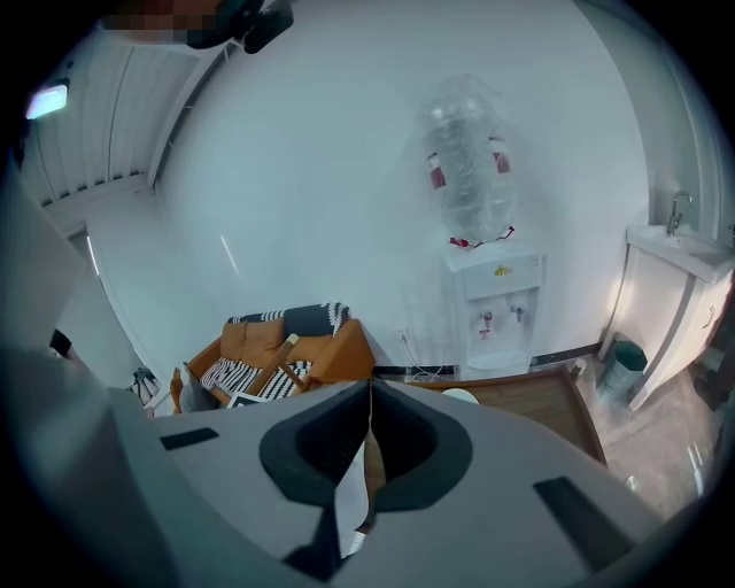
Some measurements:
Q: distance between the surface at [358, 179] and the surface at [441, 232]? Roughly is fine. Around 17 inches.
Compare the surface at [465, 346] with the surface at [441, 232]: which one is closer to the camera? The nearer one is the surface at [465, 346].
Which object lies further away from the lens, the surface at [293, 284] or the surface at [358, 179]? That would be the surface at [293, 284].
Estimate depth: the surface at [257, 242]. Roughly is fine. Roughly 40 inches from the viewpoint.
